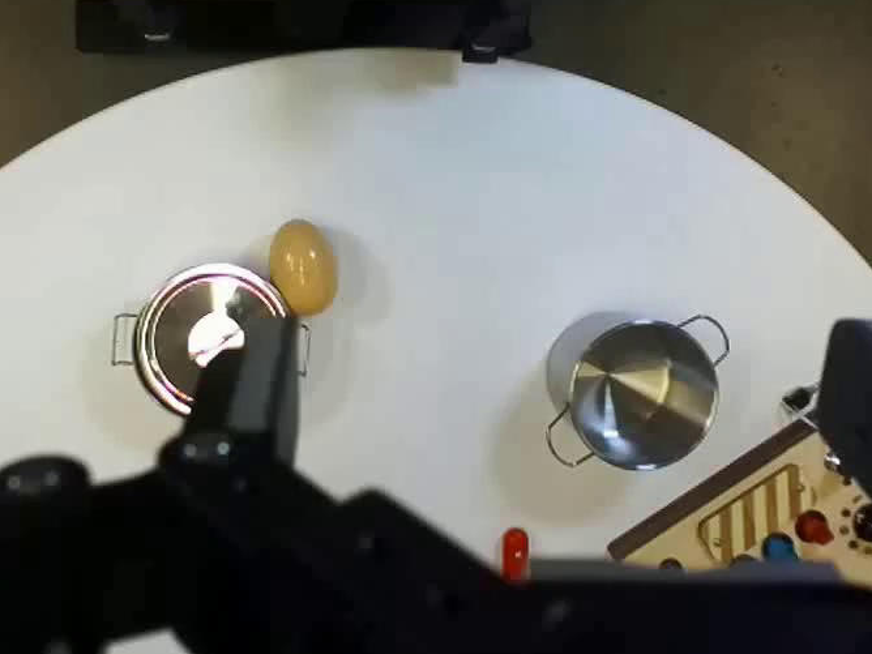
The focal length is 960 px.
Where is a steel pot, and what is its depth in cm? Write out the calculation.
Position in the image: (632, 371)
Endpoints: (634, 469), (639, 318)
Size in the image = √((639 - 634)² + (469 - 318)²) = 151 px
Actual size ≈ 9.5 cm
Depth = focal length · actual size / size in the image = 960 · 9.5 / 151 = 60.4 cm
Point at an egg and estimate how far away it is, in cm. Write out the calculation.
Position in the image: (302, 256)
Endpoints: (282, 224), (324, 310)
Size in the image = √((324 - 282)² + (310 - 224)²) = 96 px
Actual size ≈ 6.2 cm
Depth = focal length · actual size / size in the image = 960 · 6.2 / 96 = 62.0 cm
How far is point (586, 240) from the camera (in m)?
0.664
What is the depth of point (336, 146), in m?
0.643
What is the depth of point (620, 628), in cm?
8.1
